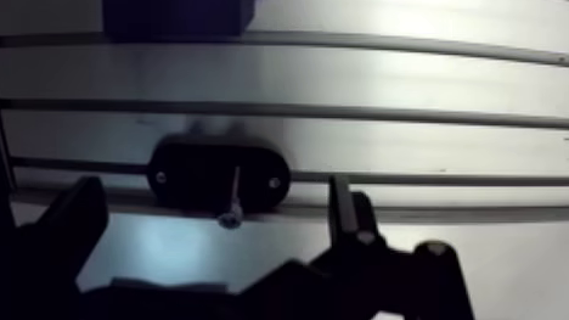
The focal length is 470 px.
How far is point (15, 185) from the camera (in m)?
0.34
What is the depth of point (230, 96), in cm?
31.4
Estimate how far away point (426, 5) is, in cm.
28.9
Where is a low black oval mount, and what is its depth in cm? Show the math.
Position in the image: (210, 172)
Edges: (146, 174), (289, 178)
Size in pixels = √((289 − 146)² + (178 − 174)²) = 143 px
True size ≈ 10.4 cm
Depth = focal length × true size ÷ size in pixels = 470 × 10.4 ÷ 143 = 34.2 cm
